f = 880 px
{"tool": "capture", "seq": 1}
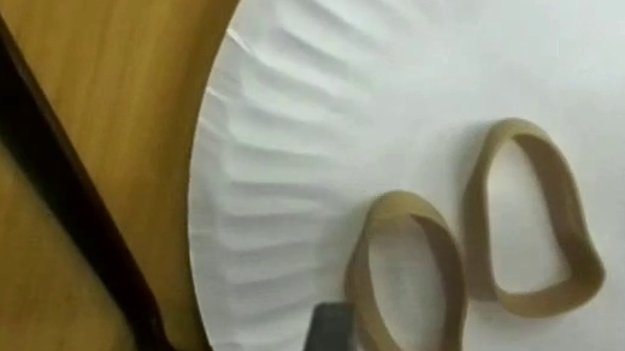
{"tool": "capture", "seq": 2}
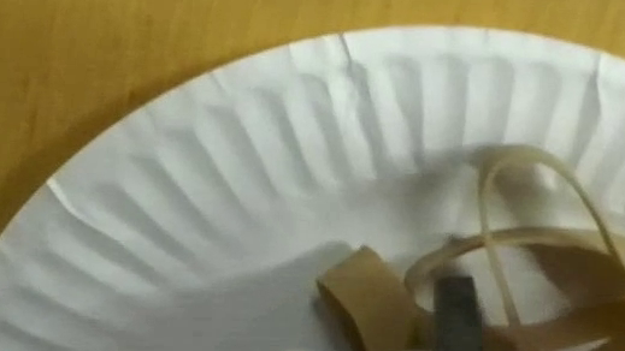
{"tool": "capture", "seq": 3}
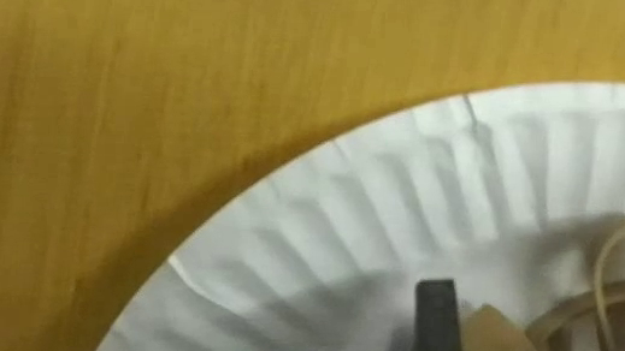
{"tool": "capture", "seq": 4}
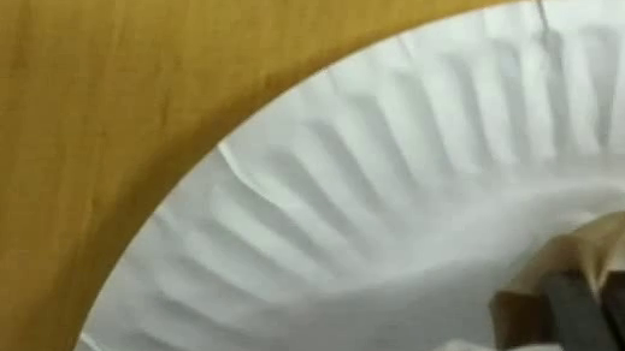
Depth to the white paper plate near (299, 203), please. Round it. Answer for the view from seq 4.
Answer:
I'd estimate 17 centimeters.
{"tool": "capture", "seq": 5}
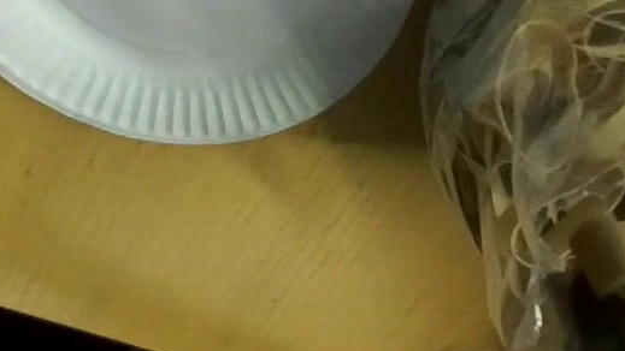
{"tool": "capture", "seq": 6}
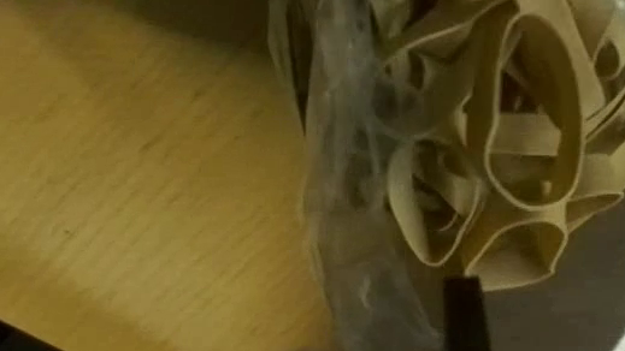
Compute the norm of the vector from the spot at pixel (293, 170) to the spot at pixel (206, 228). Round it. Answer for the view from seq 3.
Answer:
Roughly 2 centimeters.
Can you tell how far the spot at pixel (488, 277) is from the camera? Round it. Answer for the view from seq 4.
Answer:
Approximately 18 centimeters.
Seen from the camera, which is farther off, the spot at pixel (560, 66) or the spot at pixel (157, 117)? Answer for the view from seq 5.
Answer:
The spot at pixel (157, 117) lies farther out.
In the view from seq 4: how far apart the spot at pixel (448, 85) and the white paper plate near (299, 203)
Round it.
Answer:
Around 4 centimeters.
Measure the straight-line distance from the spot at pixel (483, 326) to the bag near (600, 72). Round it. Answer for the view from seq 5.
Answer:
Best guess: 32 centimeters.
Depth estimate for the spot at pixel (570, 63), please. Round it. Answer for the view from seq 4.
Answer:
The depth is 16 centimeters.
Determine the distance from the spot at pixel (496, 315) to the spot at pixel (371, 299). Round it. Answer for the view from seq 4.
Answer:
That's roughly 3 centimeters.
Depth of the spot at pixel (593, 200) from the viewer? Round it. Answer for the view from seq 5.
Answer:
Around 30 centimeters.
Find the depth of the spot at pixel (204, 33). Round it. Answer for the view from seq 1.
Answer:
About 21 centimeters.
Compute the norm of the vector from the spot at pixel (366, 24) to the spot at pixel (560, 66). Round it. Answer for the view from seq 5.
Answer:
About 15 centimeters apart.
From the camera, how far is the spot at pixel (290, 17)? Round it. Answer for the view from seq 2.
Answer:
The depth is 18 centimeters.
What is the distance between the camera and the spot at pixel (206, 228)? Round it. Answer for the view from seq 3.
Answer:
The camera is 17 centimeters from the spot at pixel (206, 228).
